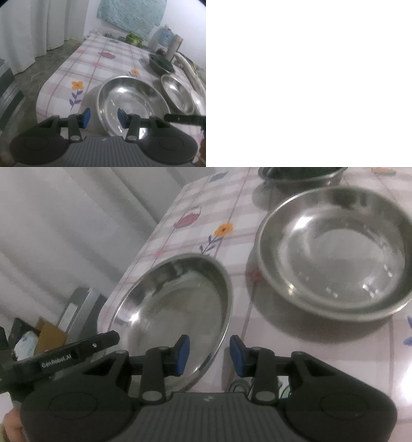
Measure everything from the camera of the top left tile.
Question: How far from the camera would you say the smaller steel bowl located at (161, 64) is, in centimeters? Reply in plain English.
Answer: The depth of the smaller steel bowl located at (161, 64) is 36.8 centimeters.

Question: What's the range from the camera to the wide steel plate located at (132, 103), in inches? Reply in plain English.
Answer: Along the camera's viewing axis, the wide steel plate located at (132, 103) is 8.6 inches out.

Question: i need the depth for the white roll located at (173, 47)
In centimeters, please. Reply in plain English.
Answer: In this image, the depth of the white roll located at (173, 47) is roughly 157.9 centimeters.

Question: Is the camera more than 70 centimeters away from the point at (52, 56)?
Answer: Yes.

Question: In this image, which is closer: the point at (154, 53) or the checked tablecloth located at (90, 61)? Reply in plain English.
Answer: Of the point at (154, 53) and the checked tablecloth located at (90, 61), the shallower in depth is the checked tablecloth located at (90, 61).

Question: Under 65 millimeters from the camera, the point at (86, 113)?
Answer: No.

